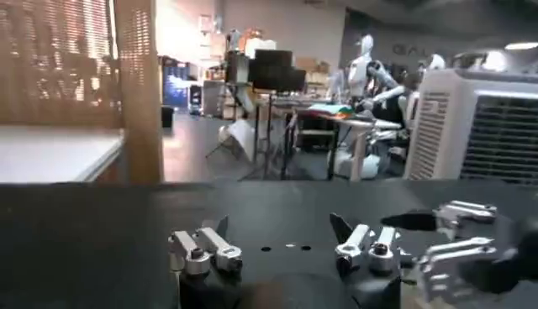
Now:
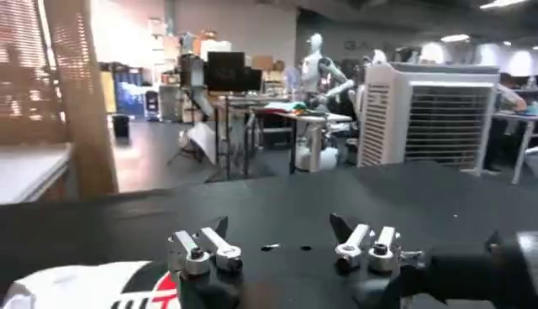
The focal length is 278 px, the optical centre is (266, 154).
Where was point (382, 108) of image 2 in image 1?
[439, 118]
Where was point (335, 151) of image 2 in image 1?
[377, 159]
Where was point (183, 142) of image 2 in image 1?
[223, 137]
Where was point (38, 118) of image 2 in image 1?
[97, 104]
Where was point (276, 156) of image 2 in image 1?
[313, 159]
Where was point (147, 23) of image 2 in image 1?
[197, 20]
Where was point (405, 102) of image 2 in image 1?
[468, 112]
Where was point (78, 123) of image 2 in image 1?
[132, 112]
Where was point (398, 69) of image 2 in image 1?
[463, 76]
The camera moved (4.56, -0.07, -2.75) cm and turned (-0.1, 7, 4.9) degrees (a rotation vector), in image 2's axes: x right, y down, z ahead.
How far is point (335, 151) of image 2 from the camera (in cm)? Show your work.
Same point in image 1: (377, 159)
Lens distortion: small
Corrected for the turn = (377, 159) rotated by (0.1, -7, -4.9) degrees = (339, 151)
Parallax in x = 339 - 335 = 4 px, too small to triangulate
Depth ~ 339.6 cm
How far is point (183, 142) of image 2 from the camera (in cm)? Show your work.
Same point in image 1: (223, 137)
Lens distortion: small
Corrected for the turn = (223, 137) rotated by (0.1, -7, -4.9) degrees = (186, 141)
Parallax in x = 186 - 183 = 3 px, too small to triangulate
Depth ~ 398.9 cm
